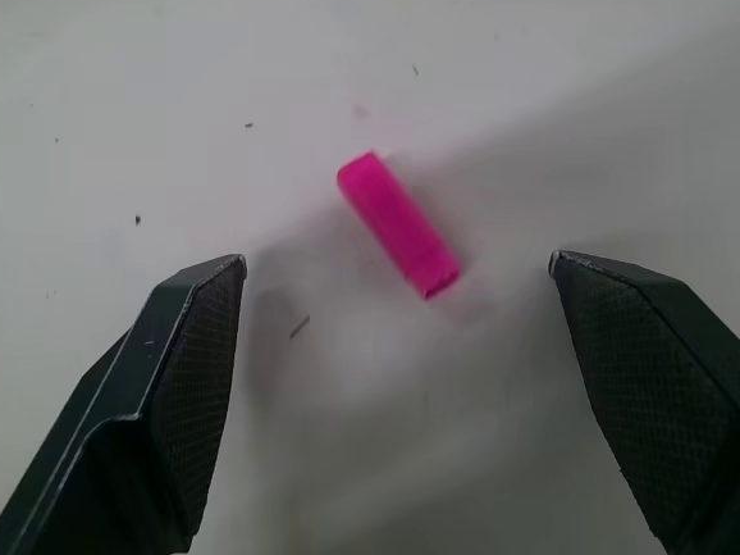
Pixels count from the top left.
Q1. What size is the pink cap along its longest edge? (in centimetres) Return JSON.
A1. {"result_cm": 3}

Q2. Looking at the pink cap, how wide is it? (in centimetres) Return JSON.
A2. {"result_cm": 1}

Q3. Tell me how far into the scene the pink cap sits, measured from the camera. (in centimetres) Return JSON.
A3. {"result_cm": 10}

